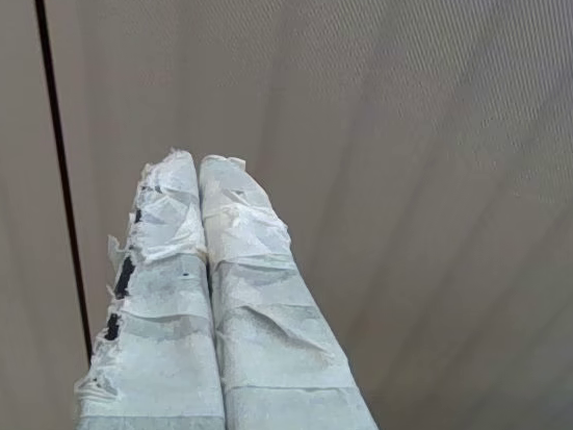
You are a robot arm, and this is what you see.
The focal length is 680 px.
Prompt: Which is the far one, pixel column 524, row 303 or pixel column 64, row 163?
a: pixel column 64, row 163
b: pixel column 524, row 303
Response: b

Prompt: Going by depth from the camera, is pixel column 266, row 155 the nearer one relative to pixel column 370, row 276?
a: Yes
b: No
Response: a

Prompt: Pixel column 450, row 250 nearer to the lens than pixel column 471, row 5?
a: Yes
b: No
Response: b

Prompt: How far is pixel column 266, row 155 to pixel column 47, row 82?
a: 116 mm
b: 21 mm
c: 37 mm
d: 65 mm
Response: a

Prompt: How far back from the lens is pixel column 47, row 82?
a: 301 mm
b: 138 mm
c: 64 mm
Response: a

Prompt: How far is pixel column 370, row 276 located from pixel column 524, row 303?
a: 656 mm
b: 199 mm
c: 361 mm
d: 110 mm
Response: d

